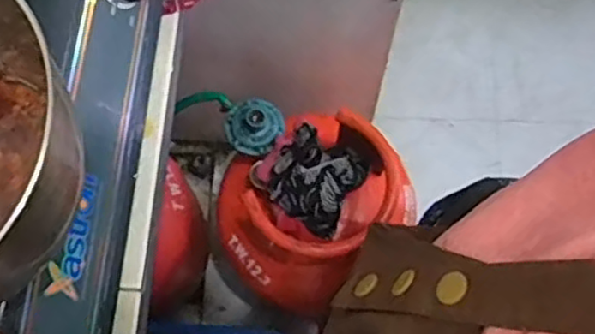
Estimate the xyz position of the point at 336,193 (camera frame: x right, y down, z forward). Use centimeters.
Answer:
(5.1, 3.4, 89.4)

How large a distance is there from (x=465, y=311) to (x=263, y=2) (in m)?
0.648

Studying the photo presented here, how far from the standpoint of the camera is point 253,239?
100.3 centimetres

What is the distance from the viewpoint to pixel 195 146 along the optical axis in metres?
1.469

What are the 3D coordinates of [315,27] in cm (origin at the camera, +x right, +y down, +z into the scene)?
(2.5, -18.9, 91.9)

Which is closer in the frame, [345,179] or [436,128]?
[345,179]

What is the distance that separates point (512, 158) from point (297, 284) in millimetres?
637

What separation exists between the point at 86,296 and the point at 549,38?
3.976ft

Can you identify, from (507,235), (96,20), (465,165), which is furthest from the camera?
(465,165)

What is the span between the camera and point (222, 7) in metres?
0.894

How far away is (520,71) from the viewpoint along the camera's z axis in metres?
1.441

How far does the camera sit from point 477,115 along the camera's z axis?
4.813ft

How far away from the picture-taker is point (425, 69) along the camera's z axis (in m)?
1.495

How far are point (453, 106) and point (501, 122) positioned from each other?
0.105 meters

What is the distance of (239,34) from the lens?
3.121 feet

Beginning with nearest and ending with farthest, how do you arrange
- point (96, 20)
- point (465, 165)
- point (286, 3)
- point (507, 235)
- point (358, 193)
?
point (507, 235) → point (96, 20) → point (286, 3) → point (358, 193) → point (465, 165)

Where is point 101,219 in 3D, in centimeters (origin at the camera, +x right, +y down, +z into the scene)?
(-14.0, 3.8, 48.0)

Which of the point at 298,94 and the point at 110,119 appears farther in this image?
the point at 298,94

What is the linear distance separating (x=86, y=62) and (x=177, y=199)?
1.857 ft

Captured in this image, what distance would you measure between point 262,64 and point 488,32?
644 mm

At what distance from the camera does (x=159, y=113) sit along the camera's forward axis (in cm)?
55.7

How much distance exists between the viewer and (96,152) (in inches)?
19.12

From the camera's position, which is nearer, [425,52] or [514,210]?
[514,210]
